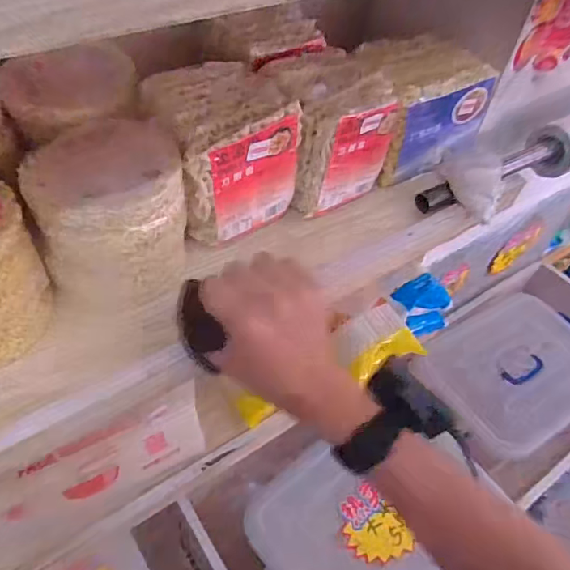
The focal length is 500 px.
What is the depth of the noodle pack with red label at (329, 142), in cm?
50.2
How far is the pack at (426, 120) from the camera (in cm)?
54.8
